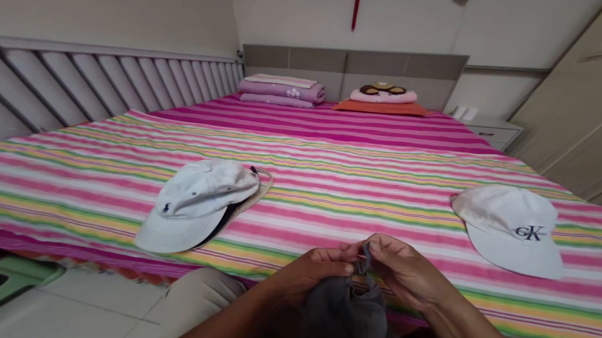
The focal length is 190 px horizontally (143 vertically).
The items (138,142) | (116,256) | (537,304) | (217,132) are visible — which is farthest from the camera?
(217,132)

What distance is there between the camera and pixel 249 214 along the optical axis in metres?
0.48

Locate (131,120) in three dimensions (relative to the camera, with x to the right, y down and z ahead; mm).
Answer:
(-865, -330, 1096)

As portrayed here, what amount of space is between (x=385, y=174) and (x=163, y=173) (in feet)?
2.33

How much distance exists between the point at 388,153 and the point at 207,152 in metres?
0.73

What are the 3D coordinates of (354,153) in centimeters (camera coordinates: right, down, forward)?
(23.0, -8.9, 80.3)

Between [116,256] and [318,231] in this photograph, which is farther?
[116,256]

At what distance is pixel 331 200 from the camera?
52.7cm

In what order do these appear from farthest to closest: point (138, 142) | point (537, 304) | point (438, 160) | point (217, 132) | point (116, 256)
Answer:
point (217, 132) > point (138, 142) > point (438, 160) > point (116, 256) > point (537, 304)

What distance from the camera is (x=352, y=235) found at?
403 mm

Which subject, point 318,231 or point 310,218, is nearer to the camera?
point 318,231

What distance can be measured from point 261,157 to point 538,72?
2449 mm

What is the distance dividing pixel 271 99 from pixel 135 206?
4.877 feet

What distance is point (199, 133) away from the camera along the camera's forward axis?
1.00 meters

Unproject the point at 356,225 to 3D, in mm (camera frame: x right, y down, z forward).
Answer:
(132, 176, 439)

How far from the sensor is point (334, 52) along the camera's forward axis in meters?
1.76

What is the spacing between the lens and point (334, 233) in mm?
412

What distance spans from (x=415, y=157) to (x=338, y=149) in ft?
1.06

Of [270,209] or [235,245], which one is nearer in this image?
[235,245]

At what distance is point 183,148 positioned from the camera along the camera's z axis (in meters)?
0.80

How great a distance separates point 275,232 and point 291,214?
0.234ft

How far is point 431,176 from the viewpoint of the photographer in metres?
0.63

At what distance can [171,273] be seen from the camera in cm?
56.3
